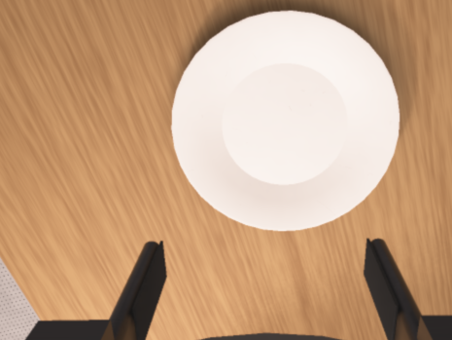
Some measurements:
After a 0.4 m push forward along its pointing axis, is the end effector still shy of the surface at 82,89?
no

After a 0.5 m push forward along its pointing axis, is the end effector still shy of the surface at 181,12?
no

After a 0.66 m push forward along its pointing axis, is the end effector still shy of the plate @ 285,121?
no

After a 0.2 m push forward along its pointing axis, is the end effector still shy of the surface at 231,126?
yes

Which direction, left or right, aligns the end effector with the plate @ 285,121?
right

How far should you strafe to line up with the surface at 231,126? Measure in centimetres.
left by 3.2

